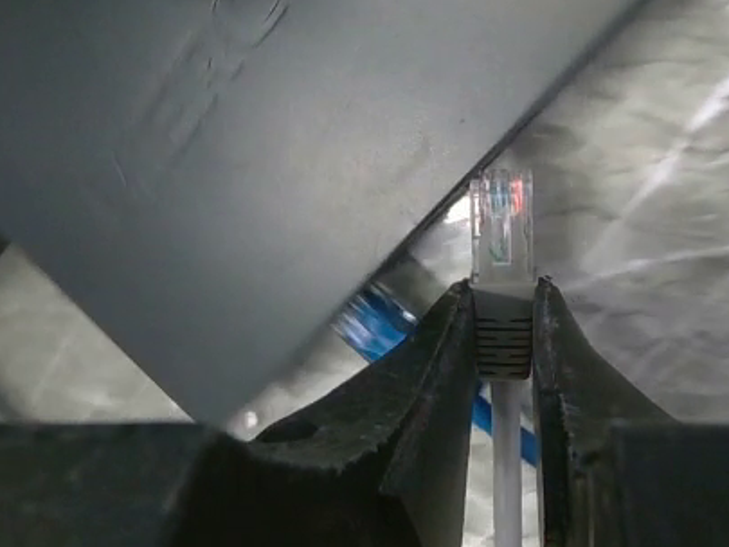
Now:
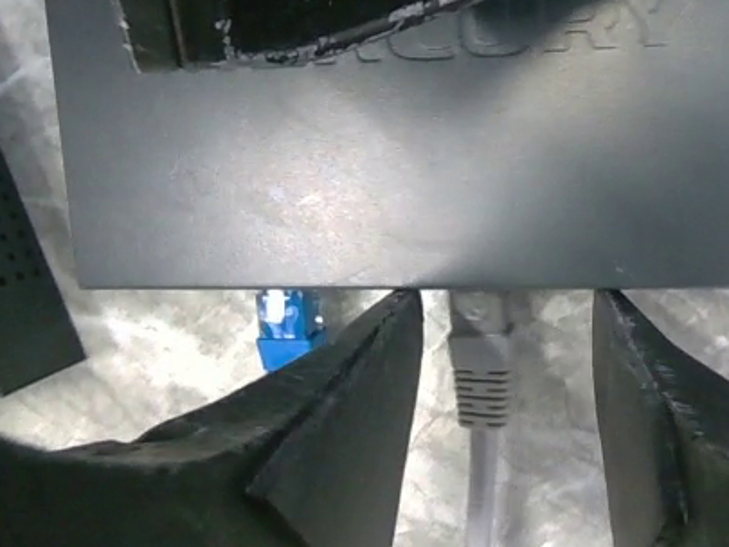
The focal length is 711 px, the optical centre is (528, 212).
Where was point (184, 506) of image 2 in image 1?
on the gripper
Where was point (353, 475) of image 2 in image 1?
on the gripper
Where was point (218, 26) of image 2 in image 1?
moved
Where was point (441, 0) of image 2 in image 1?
moved
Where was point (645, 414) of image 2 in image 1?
on the gripper
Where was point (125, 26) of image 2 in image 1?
moved
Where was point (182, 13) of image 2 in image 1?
moved
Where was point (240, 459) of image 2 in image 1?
on the gripper
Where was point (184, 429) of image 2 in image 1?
on the gripper
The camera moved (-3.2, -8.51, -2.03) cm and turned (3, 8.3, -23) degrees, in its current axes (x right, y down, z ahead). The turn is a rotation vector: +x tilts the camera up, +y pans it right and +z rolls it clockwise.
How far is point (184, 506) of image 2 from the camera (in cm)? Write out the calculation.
Same point in image 1: it moves with the camera, so can't triangulate
Depth by eye ≈ 5.1 cm
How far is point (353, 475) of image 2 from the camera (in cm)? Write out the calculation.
Same point in image 1: it moves with the camera, so can't triangulate
Depth by eye ≈ 9.4 cm
